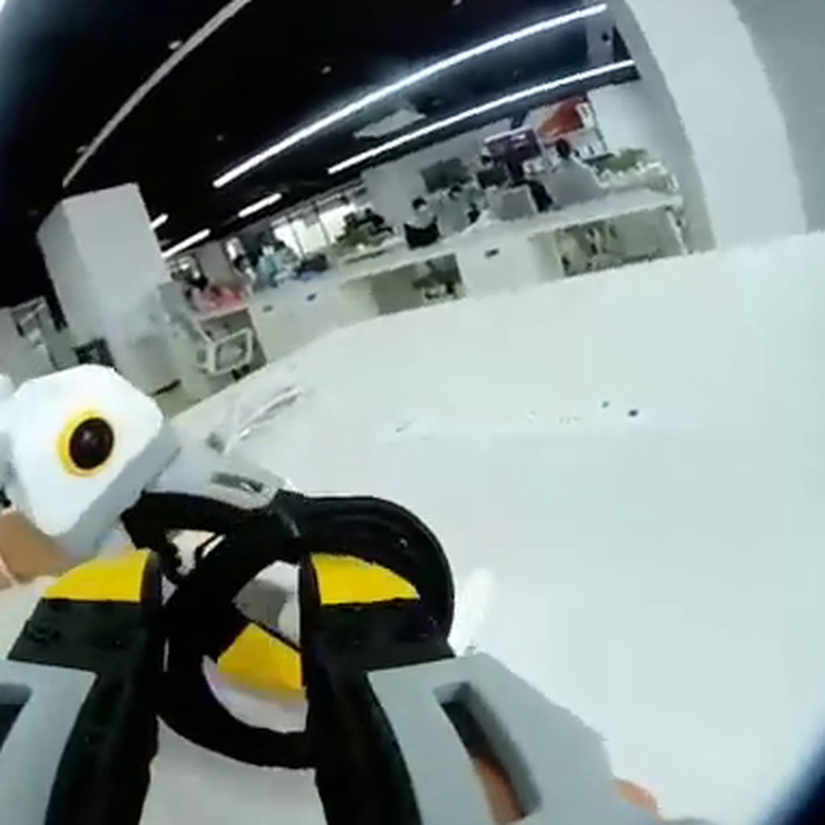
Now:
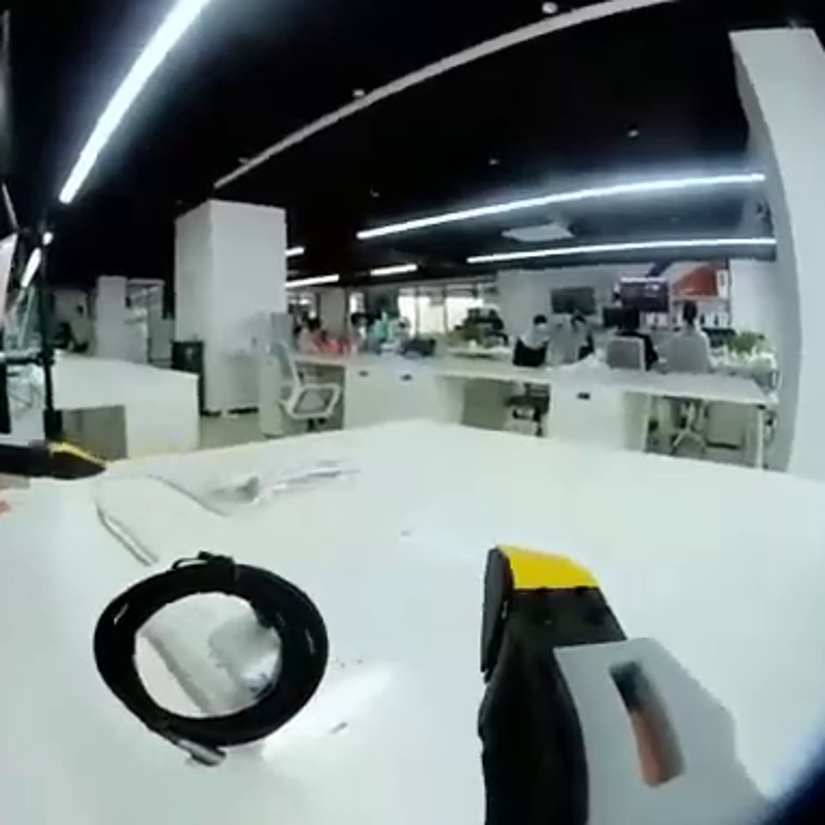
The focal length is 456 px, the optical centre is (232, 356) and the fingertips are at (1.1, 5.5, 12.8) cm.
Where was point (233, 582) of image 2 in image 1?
[293, 539]
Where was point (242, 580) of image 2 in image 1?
[304, 531]
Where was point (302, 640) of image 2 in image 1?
[402, 552]
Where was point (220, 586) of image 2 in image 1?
[285, 556]
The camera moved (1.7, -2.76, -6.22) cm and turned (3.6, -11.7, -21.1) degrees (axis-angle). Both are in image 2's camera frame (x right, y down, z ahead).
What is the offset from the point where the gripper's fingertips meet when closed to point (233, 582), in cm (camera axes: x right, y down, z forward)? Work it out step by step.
Same point in image 1: (293, 539)
Lens distortion: large, but it mostly cancels out here
Without the rotation = (293, 539) rotated by (-3.6, 11.7, 21.1) degrees = (311, 608)
Parallax in x = 311 − 233 = 78 px
Pixels from centre = 311 − 232 = 79 px
Depth = (focal length × move right − pixels from centre × move ahead) ÷ parallax = (456 × 1.7 − 79 × (-6.22)) ÷ 78 = (775.2 − (-491.38)) ÷ 78 = 1266.58 ÷ 78 = 16.2 cm
Right of the camera ≈ 0.0 cm
Down from the camera ≈ 8.8 cm
Offset = (right, down, depth) − fingertips = (0.0, 8.8, 16.2) − (1.1, 5.5, 12.8) = (-1.1, 3.3, 3.4) cm
Is that point where the fingertips would close? no
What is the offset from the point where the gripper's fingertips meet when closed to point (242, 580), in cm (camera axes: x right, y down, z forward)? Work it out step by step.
Same point in image 1: (304, 531)
Lens distortion: large, but it mostly cancels out here
Without the rotation = (304, 531) rotated by (-3.6, 11.7, 21.1) degrees = (325, 605)
Parallax in x = 325 − 242 = 83 px
Pixels from centre = 325 − 232 = 93 px
Depth = (focal length × move right − pixels from centre × move ahead) ÷ parallax = (456 × 1.7 − 93 × (-6.22)) ÷ 83 = (775.2 − (-578.46)) ÷ 83 = 1353.66 ÷ 83 = 16.3 cm
Right of the camera ≈ 0.4 cm
Down from the camera ≈ 8.8 cm
Offset = (right, down, depth) − fingertips = (0.4, 8.8, 16.3) − (1.1, 5.5, 12.8) = (-0.7, 3.3, 3.5) cm
Is that point where the fingertips would close? no
